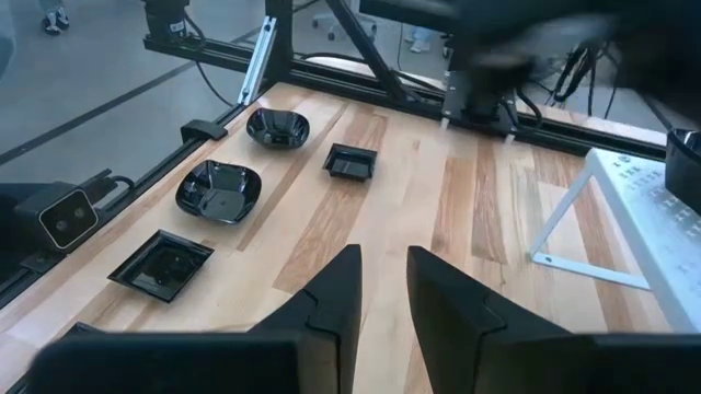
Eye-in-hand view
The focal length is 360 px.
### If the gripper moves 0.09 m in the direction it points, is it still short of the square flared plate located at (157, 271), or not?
Yes.

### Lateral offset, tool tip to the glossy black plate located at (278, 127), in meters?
0.115 m left.

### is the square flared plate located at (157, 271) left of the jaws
Yes.

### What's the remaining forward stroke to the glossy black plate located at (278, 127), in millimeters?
Around 414 mm.

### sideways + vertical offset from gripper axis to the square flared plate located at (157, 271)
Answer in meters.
0.185 m left and 0.117 m down.

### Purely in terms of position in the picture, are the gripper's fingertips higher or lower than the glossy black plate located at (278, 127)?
Lower.

